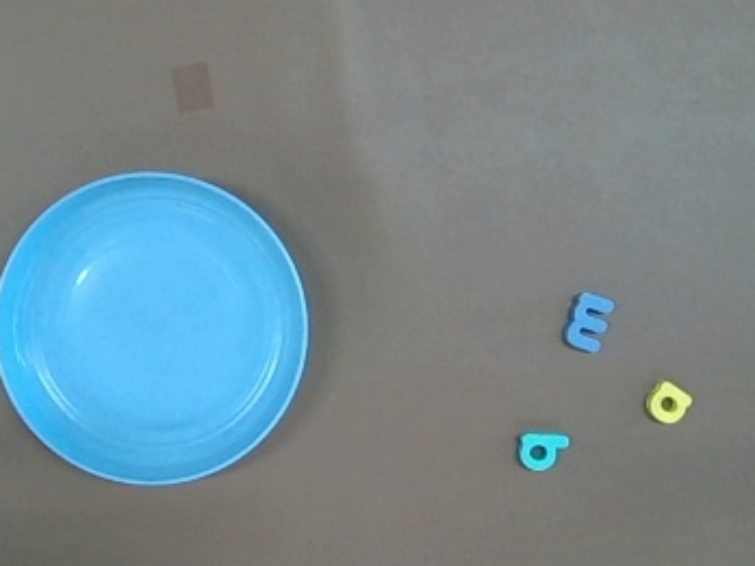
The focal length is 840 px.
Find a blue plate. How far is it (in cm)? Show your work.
Position in the image: (152, 315)
Opposite edges: (150, 174), (150, 484)
Size in the image = 484 - 174 = 310 px
Real size ~ 19.7 cm
Depth = focal length * real size / size in the image = 840 * 19.7 / 310 = 53.4 cm
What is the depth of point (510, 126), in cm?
55.0
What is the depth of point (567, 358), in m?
0.560
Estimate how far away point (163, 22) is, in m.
0.540
